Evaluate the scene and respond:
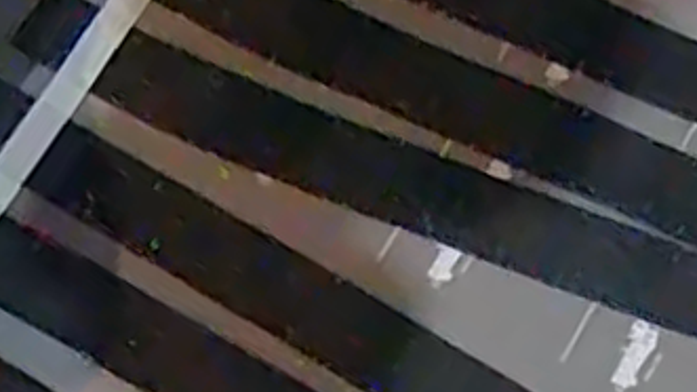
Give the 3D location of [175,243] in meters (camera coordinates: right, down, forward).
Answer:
(-0.054, 0.015, 0.370)

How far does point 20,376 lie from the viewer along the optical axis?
35.7 cm

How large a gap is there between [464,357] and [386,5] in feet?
0.383

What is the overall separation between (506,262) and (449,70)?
64mm

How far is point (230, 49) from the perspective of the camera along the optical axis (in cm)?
38.5

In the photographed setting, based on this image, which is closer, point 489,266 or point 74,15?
point 489,266

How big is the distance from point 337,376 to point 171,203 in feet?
0.249

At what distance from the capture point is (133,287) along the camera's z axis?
36.7cm

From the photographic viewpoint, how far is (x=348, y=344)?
35.6 centimetres

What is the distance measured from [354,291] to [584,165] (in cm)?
8.0

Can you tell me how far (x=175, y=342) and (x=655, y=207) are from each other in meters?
0.151

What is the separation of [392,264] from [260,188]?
0.160ft

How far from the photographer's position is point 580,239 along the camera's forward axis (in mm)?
354

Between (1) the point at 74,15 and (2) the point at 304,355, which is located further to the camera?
(1) the point at 74,15

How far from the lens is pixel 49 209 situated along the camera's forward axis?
375mm

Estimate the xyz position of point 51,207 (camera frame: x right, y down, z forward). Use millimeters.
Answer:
(-93, 4, 375)

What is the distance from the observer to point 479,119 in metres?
0.368

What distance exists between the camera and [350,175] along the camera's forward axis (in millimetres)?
371

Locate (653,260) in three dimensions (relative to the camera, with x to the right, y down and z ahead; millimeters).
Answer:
(91, 19, 350)

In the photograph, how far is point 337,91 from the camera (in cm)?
37.9
